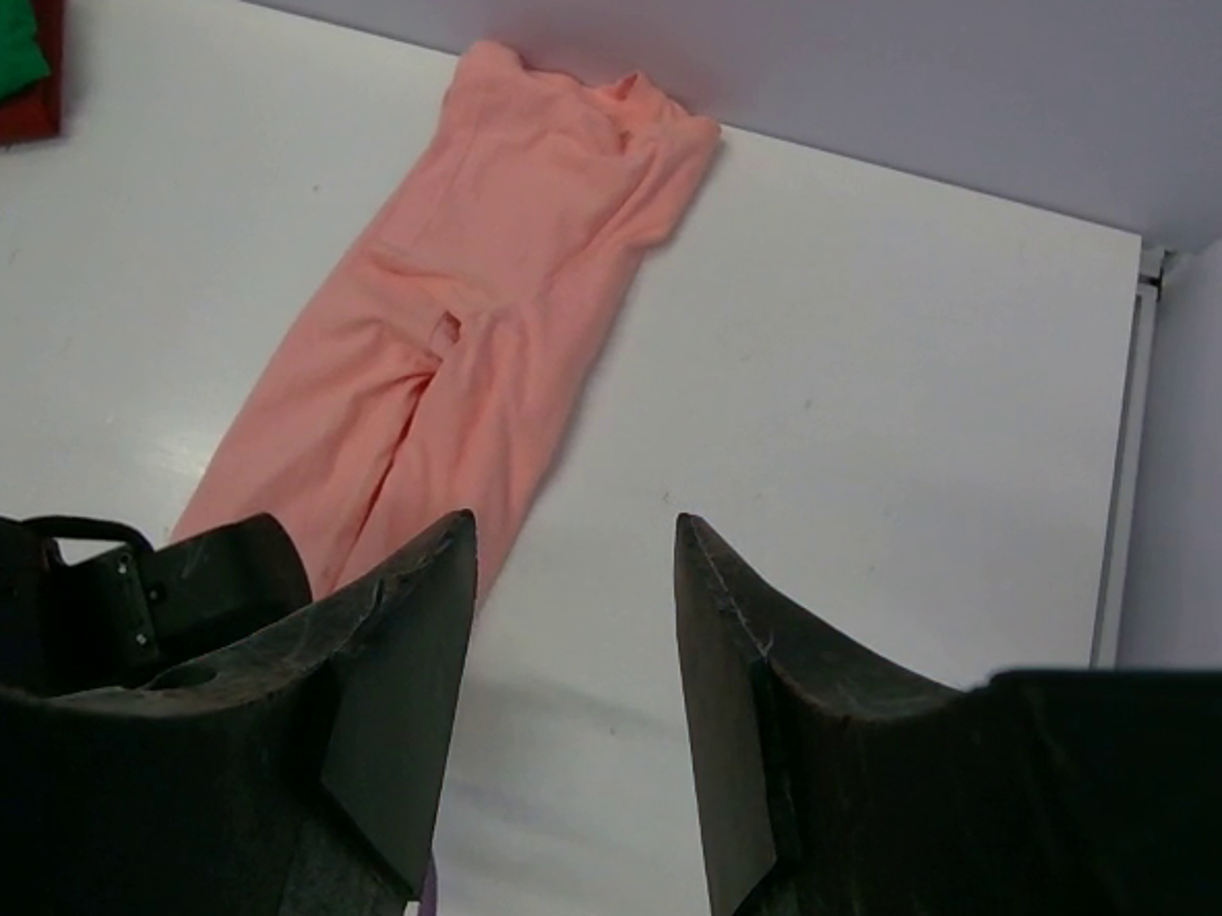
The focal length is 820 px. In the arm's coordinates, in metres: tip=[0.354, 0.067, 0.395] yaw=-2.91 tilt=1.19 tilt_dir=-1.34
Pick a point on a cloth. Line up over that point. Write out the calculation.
Cloth: pixel (412, 402)
Going straight down, the gripper lands at: (600, 645)
Error right in the image ≈ -0.127 m
Error up in the image ≈ 0.157 m
Image right, in the arm's axes = (cos(yaw), sin(yaw)) = (cos(-2.91), sin(-2.91)) = (-0.973, -0.230)
Image up, in the arm's axes = (-sin(yaw), cos(yaw)) = (0.230, -0.973)
Move = error right × image right + error up × image up = -0.127 × (-0.973, -0.230) + 0.157 × (0.230, -0.973) = (0.160, -0.124) m
New position = tip + move = (0.354, 0.067) + (0.160, -0.124) = (0.514, -0.057) m
Distance to move = √(0.160² + (-0.124)²) = 0.202 m
Already lined up (within 0.02 m)? 0.202 ≥ 0.02, so no
